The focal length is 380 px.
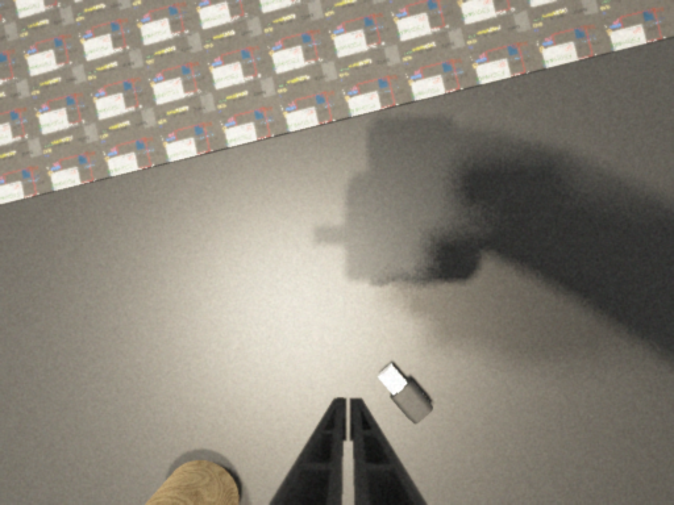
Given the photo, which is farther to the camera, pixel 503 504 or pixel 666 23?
pixel 666 23

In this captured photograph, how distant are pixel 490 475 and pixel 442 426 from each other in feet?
0.15

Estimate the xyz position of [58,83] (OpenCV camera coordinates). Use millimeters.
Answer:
(-689, -418, 939)

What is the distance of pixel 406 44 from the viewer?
880 mm

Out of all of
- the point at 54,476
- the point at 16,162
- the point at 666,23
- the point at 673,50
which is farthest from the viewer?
the point at 16,162

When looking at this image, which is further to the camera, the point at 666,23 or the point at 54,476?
the point at 666,23

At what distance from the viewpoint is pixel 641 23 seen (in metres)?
0.84

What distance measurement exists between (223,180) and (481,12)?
88.1 centimetres

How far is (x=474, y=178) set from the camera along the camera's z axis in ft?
0.85

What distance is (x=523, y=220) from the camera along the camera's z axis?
256 millimetres

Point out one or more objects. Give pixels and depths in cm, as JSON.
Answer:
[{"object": "plug", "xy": [406, 395], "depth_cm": 24.8}]

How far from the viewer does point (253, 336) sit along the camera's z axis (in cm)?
26.8

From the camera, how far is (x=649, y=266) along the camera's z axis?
0.25 m

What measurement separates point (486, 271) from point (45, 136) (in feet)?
3.64

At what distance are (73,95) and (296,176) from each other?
3.190 ft

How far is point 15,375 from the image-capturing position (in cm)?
28.0

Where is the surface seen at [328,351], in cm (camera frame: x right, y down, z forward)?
(-0.6, 6.9, 26.4)

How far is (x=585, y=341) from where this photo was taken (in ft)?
0.83
